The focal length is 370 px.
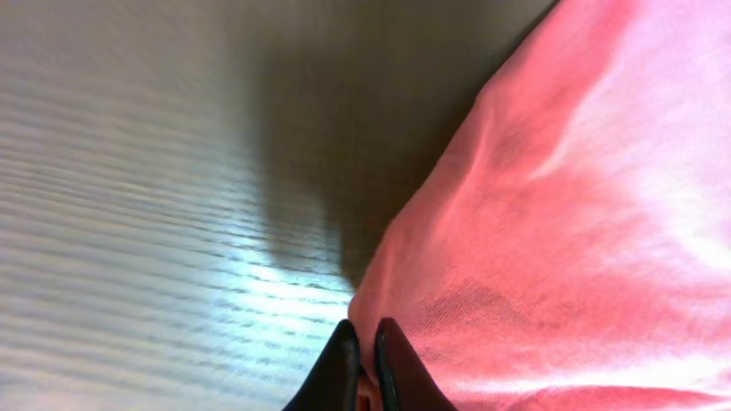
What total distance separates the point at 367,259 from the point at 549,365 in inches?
3.32

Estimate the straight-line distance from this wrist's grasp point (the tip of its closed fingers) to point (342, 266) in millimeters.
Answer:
40

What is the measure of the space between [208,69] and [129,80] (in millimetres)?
24

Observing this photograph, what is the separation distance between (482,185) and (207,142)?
0.092 metres

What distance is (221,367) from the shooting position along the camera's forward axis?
13.9 cm

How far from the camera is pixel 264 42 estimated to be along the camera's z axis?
0.368 ft

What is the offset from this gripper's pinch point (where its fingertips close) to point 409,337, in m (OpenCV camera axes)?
(0.016, 0.014, 0.040)

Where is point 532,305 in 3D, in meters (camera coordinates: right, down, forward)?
(0.061, 0.037, 0.138)

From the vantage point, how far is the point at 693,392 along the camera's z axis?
0.150m

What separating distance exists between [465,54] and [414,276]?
0.076 meters

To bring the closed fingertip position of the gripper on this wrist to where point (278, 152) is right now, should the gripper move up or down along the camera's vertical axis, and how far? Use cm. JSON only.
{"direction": "up", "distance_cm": 5.1}

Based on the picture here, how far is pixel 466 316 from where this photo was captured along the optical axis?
0.447ft

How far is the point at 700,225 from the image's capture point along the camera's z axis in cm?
13.3

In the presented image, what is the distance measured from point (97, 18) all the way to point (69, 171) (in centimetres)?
4.8

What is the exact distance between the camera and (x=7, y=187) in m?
0.118

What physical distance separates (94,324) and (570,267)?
174mm

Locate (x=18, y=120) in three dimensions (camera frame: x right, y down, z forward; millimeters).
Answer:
(-108, -26, 113)

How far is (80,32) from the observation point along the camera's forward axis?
0.108 meters

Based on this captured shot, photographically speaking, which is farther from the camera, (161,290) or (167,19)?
(161,290)

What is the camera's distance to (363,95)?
4.65 inches

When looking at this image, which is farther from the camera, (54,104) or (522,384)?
(522,384)

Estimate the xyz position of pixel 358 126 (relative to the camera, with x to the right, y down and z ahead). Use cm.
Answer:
(-0.3, -2.6, 12.0)

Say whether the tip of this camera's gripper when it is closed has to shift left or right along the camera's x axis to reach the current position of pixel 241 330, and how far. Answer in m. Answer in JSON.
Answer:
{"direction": "left", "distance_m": 0.046}

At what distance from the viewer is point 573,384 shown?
14.7 centimetres
